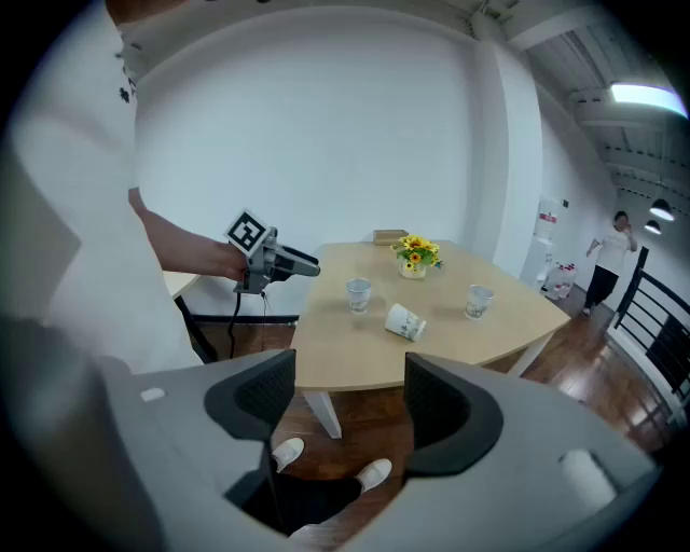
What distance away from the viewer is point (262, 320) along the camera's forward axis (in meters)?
1.466

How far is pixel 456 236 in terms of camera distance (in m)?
1.156

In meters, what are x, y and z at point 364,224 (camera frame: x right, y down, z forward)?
(0.128, -0.347, 1.113)

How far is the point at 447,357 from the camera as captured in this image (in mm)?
315

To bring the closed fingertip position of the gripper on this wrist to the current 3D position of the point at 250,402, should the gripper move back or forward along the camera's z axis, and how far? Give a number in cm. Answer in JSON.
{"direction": "back", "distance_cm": 5.5}

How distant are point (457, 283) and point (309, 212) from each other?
967 millimetres

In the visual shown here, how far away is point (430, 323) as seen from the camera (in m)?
0.414

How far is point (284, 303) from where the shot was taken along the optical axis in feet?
4.592

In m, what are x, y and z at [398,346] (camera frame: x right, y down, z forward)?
(0.123, 0.173, 0.358)

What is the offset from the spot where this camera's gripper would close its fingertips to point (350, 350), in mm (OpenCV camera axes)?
(17, 125, 250)

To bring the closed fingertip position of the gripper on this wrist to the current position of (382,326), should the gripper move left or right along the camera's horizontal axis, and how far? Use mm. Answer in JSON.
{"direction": "right", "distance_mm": 102}

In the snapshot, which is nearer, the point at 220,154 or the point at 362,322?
the point at 362,322

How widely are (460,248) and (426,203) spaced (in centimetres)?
40.1

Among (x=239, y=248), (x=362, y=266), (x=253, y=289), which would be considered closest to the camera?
(x=239, y=248)

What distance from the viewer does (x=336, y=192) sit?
100.9 centimetres

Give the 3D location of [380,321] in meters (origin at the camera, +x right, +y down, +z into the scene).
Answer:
(0.092, 0.133, 0.437)

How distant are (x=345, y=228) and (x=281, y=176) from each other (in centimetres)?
56.0

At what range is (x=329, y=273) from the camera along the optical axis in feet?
2.349

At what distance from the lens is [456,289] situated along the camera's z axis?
0.554 metres

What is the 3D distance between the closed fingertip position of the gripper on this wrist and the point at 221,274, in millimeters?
280

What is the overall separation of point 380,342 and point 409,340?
0.242 feet

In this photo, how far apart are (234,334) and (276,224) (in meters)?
1.122

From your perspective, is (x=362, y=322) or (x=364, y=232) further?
(x=364, y=232)

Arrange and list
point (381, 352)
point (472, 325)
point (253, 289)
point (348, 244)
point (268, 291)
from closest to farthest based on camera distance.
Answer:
point (253, 289), point (381, 352), point (472, 325), point (348, 244), point (268, 291)

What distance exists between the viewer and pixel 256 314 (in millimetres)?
1455

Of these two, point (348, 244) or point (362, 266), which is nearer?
point (362, 266)

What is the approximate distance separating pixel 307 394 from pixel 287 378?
384mm
